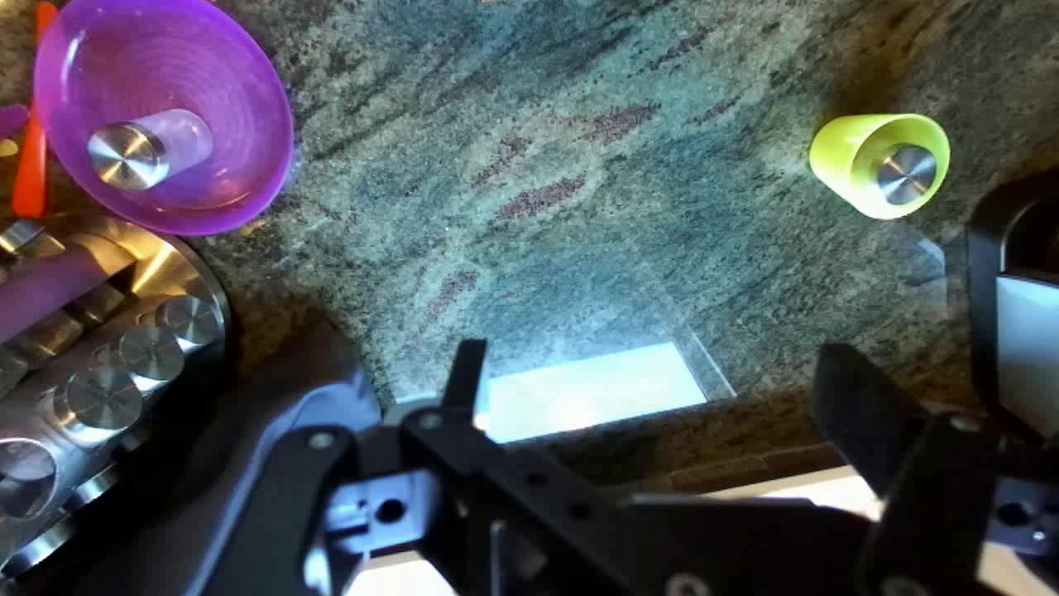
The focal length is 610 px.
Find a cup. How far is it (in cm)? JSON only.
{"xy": [841, 156], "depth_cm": 47.0}
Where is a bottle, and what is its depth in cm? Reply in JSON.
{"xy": [908, 175], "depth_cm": 43.8}
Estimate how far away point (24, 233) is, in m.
0.45
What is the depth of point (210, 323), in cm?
49.0
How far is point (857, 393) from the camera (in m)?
0.14
